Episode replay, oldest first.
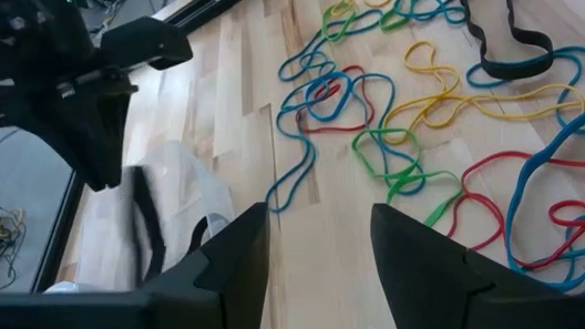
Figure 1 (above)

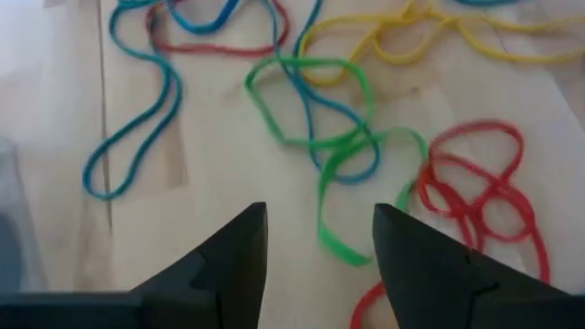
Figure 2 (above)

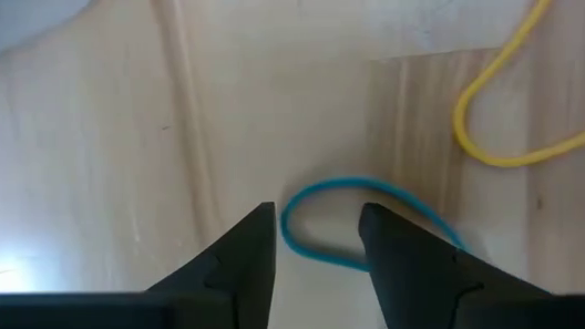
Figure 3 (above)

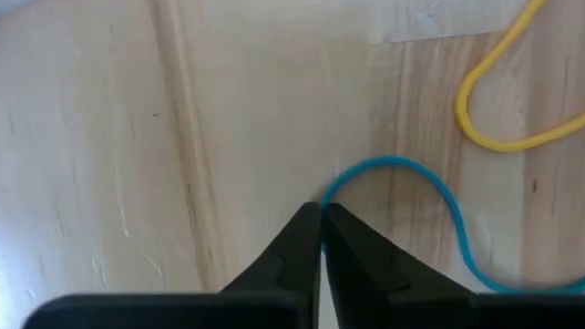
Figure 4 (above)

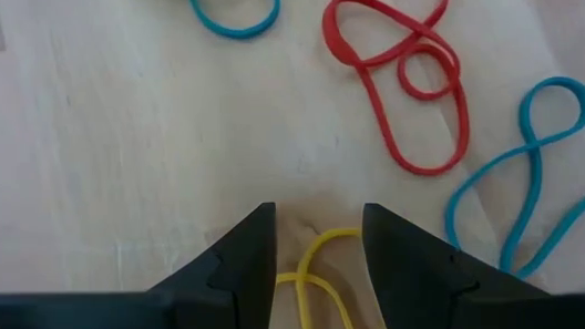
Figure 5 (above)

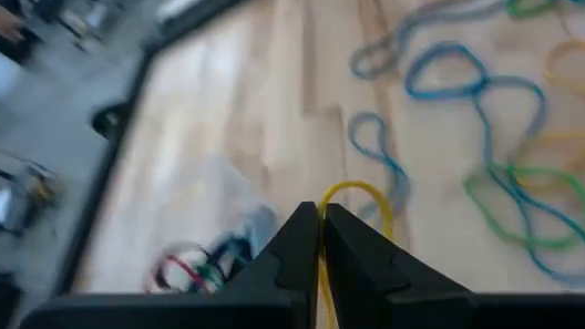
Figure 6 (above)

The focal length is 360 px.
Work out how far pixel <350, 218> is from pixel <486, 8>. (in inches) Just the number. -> 11.4
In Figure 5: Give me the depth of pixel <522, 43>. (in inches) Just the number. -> 4.9
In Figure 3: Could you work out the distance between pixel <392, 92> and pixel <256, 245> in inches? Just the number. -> 2.1
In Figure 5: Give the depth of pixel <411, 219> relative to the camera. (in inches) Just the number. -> 4.5
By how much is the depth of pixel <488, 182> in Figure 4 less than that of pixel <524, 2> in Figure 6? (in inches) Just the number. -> 7.0
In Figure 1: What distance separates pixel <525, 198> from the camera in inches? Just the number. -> 9.6
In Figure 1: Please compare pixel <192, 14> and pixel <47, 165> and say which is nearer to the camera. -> pixel <192, 14>
